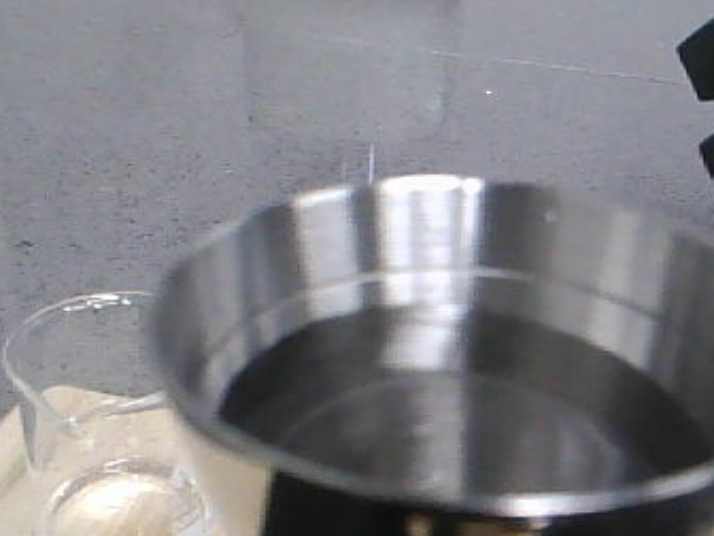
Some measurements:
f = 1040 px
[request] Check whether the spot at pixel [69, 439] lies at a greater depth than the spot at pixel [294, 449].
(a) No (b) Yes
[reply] b
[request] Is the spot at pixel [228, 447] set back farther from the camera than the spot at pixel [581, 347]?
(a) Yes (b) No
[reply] b
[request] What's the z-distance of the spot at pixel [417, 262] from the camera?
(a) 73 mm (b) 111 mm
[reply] b
